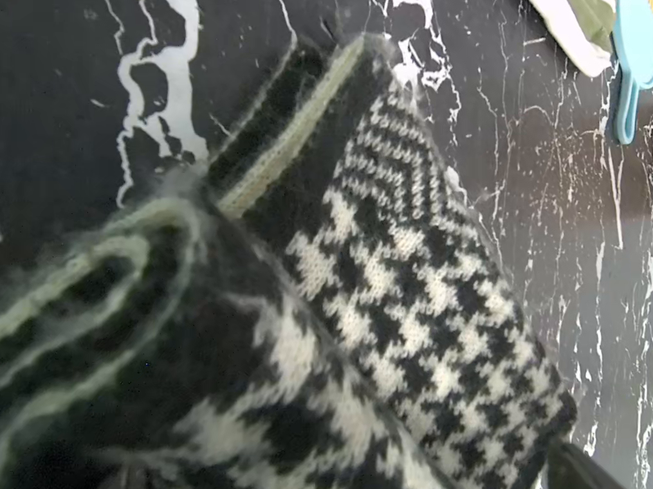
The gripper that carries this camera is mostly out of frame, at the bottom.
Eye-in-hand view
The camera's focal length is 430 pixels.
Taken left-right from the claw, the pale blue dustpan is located 23 centimetres to the right.
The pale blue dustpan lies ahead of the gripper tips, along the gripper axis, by 31 centimetres.
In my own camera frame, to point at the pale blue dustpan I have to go up.
